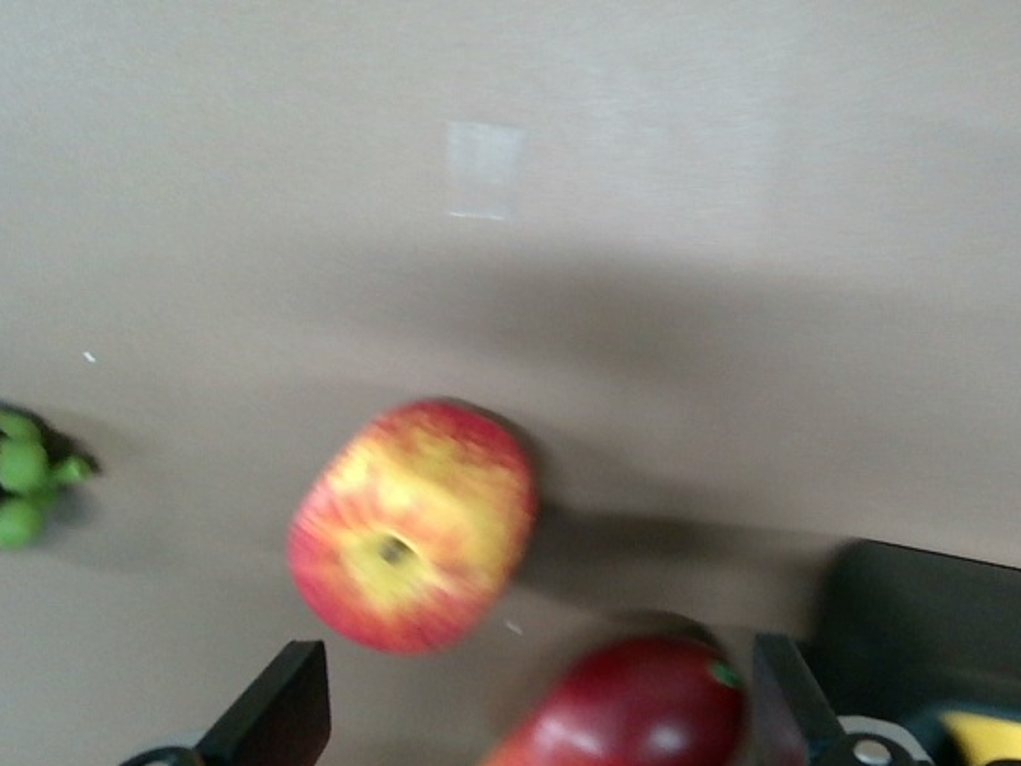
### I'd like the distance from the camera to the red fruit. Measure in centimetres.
Around 22.7 cm.

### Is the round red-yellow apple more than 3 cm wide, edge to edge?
Yes.

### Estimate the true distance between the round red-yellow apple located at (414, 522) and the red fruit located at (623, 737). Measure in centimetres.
Around 9.8 cm.

